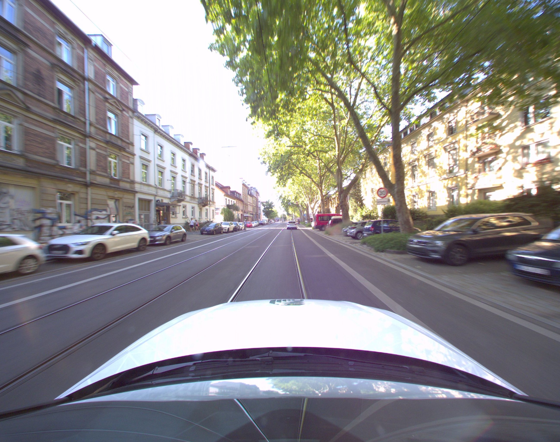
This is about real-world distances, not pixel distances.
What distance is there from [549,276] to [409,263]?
3339 mm

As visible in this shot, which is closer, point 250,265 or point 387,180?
point 250,265

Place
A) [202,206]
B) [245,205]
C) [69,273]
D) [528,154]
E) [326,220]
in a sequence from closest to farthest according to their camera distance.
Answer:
[69,273]
[528,154]
[326,220]
[202,206]
[245,205]

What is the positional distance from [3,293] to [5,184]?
11.0 m

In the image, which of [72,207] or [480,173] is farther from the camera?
[480,173]

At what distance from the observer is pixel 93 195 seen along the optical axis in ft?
52.7

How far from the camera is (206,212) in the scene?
40.1 meters

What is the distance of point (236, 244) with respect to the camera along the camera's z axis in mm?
13660

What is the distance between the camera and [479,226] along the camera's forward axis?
22.8ft

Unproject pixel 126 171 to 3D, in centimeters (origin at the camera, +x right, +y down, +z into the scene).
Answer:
(-1467, -441, 1956)

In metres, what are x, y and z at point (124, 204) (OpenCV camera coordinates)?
(-14.57, -1.33, 19.14)

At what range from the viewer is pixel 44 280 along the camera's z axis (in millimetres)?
6311

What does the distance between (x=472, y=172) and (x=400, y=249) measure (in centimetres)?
1645

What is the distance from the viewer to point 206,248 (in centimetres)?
1226

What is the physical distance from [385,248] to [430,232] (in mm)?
2424

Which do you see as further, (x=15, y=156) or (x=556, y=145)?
(x=556, y=145)

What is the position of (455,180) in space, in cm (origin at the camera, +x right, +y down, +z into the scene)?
(1733, -393, 2117)

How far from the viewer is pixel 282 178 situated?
104 ft

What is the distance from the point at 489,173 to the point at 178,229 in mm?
25406

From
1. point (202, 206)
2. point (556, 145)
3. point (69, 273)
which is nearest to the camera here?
point (69, 273)

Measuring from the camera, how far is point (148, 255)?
10.5 metres

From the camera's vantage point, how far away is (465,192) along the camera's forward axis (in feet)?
65.8

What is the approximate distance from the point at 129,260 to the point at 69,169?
10.7 metres
